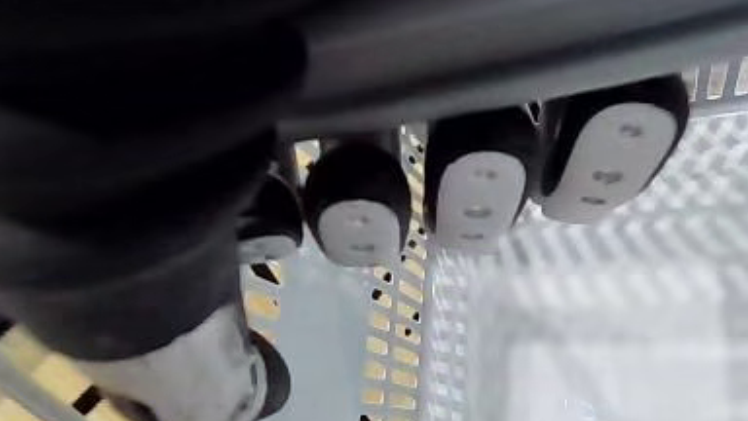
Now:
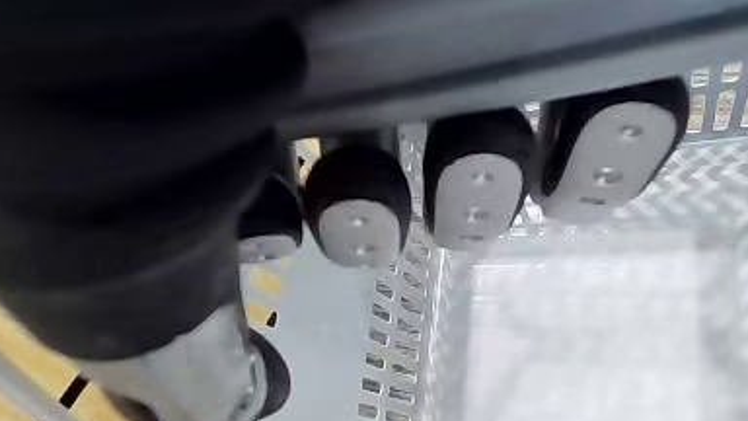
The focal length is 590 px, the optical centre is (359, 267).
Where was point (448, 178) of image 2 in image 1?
on the gripper
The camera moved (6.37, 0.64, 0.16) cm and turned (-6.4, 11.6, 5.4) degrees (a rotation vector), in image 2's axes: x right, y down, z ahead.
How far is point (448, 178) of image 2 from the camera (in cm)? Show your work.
Match in image 1: it moves with the camera, so can't triangulate
Estimated depth: about 8.8 cm
